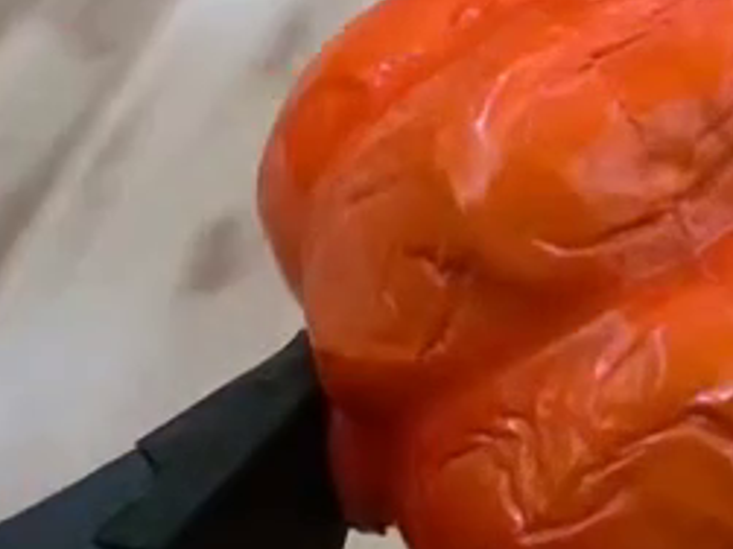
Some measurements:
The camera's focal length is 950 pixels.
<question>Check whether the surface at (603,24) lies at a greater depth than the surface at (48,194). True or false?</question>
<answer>False</answer>
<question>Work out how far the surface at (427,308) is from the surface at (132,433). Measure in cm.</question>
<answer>29.7</answer>
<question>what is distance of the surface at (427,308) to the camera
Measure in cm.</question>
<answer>7.9</answer>
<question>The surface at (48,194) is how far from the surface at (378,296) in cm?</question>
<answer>31.9</answer>
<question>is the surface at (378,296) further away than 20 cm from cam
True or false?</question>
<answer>False</answer>
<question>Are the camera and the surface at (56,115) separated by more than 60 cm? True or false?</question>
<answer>False</answer>
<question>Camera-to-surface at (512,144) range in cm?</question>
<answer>7.7</answer>
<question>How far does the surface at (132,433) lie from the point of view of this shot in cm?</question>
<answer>35.9</answer>
